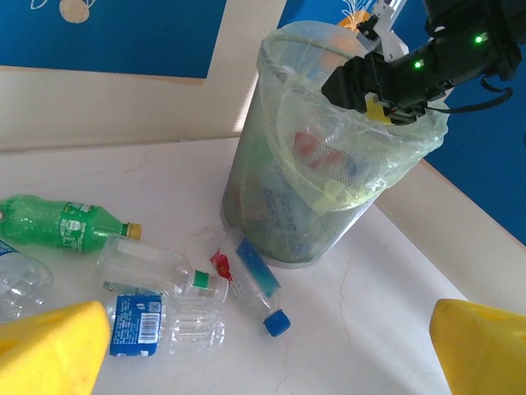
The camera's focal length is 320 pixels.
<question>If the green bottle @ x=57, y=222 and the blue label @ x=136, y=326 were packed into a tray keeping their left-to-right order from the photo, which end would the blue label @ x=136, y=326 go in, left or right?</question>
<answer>right</answer>
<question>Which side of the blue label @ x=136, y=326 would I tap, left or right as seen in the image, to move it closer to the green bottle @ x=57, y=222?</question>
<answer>right</answer>
